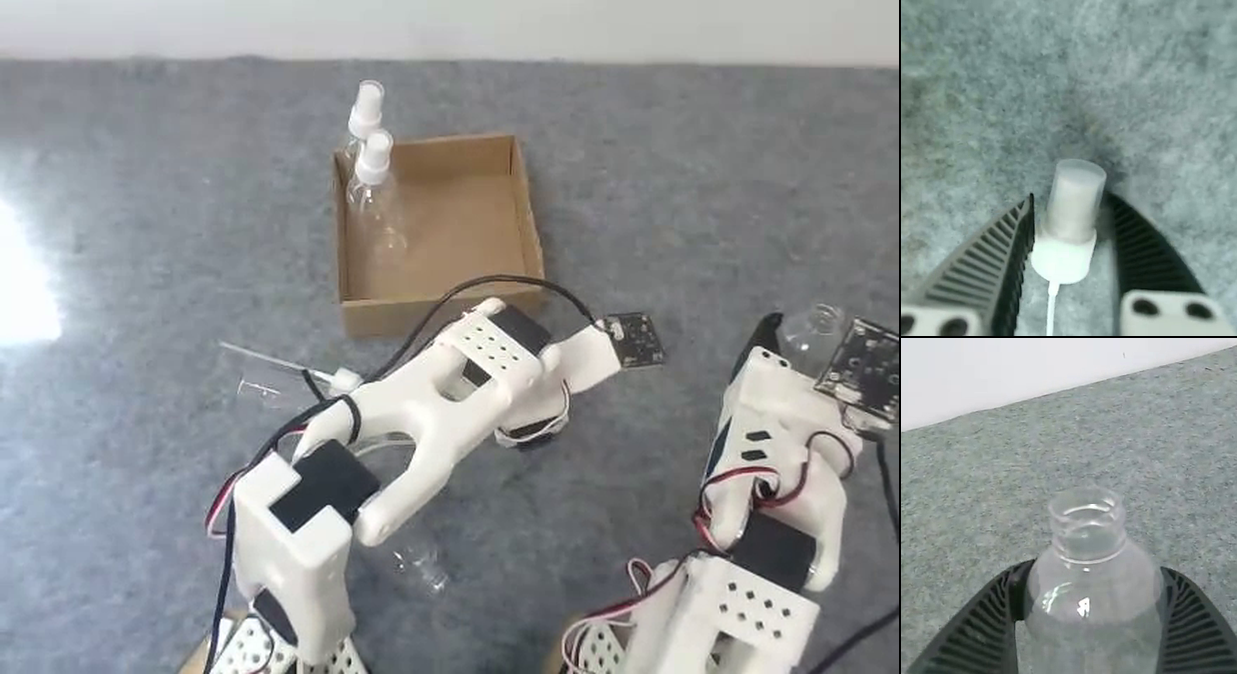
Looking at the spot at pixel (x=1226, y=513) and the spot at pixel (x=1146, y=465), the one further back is the spot at pixel (x=1146, y=465).
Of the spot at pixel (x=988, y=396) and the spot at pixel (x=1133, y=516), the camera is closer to the spot at pixel (x=1133, y=516).
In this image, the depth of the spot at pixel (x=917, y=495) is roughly 34 cm.
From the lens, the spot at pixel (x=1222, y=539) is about 27 cm away.
